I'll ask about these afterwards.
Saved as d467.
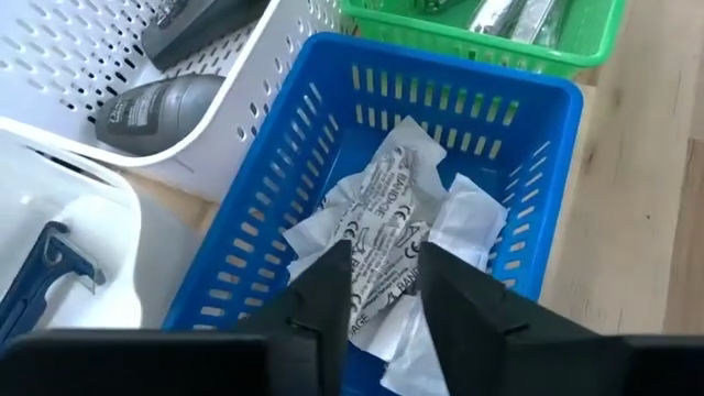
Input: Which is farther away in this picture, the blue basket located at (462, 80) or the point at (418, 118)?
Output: the point at (418, 118)
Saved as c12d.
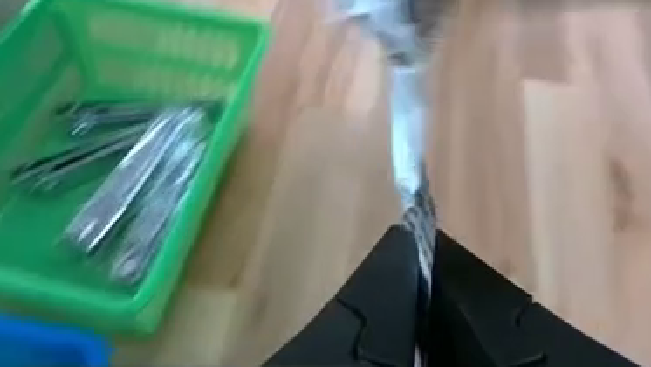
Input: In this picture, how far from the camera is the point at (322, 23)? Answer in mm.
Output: about 368 mm
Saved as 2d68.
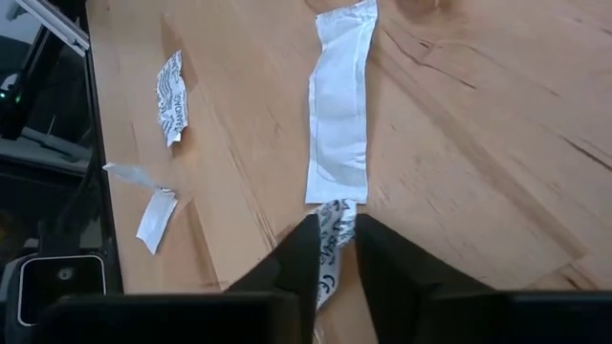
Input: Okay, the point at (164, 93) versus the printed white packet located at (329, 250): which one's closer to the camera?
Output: the printed white packet located at (329, 250)
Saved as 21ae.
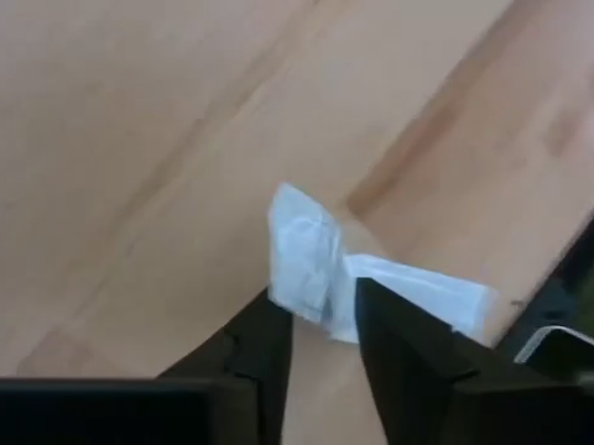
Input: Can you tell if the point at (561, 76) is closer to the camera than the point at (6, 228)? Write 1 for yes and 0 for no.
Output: 0
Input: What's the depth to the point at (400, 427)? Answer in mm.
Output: about 76 mm
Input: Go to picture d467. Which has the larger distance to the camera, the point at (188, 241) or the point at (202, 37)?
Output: the point at (202, 37)
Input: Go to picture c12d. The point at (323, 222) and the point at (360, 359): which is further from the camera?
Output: the point at (323, 222)
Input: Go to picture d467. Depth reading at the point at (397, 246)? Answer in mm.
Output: about 152 mm
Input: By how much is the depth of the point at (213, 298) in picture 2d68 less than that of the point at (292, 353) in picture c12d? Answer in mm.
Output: 28 mm
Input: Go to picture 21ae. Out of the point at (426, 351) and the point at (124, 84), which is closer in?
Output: the point at (426, 351)
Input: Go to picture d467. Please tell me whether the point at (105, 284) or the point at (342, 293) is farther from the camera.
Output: the point at (105, 284)
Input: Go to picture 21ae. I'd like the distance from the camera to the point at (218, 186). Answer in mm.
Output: about 101 mm
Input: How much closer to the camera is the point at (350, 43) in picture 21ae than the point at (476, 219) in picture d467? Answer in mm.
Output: 37 mm
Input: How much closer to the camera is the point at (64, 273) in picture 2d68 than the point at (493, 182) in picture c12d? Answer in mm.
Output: 100 mm
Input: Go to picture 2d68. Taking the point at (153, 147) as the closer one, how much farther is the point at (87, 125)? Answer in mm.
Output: about 99 mm
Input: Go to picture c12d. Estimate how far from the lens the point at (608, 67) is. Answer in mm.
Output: about 360 mm
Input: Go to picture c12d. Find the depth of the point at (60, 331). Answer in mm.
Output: about 175 mm
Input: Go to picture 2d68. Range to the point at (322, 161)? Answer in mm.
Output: about 136 mm
